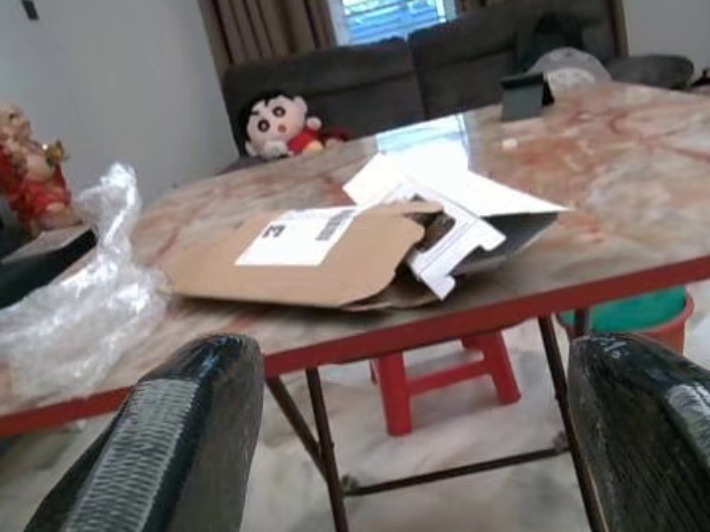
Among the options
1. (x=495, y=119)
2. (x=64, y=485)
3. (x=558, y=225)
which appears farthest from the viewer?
(x=495, y=119)

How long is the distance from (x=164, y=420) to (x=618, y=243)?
0.459 meters

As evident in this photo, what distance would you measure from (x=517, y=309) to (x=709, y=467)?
1.209ft

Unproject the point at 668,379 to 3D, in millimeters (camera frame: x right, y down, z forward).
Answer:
(36, 13, 73)

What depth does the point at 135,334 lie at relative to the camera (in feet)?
1.695

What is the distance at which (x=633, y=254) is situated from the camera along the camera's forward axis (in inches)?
17.62

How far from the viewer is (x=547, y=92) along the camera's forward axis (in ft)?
3.431

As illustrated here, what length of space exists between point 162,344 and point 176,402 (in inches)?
17.88

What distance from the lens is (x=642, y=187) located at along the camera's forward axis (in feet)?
1.863

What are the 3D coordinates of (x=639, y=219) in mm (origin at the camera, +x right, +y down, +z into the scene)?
(223, -37, 504)

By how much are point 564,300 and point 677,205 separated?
16.6 cm

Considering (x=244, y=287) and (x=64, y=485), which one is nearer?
(x=64, y=485)

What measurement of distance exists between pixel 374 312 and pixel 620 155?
37.8cm

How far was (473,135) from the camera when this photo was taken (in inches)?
38.64

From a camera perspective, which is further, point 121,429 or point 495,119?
point 495,119

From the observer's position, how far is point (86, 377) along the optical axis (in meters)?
0.465

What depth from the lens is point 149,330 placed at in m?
0.536

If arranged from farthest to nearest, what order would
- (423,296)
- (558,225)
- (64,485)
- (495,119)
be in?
(495,119) > (558,225) > (423,296) > (64,485)

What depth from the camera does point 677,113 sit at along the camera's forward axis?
80.6 cm

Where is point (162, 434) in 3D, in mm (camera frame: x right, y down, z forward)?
(-20, 17, 65)

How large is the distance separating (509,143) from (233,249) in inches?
17.20

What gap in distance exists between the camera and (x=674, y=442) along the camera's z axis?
0.066m

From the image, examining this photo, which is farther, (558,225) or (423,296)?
(558,225)
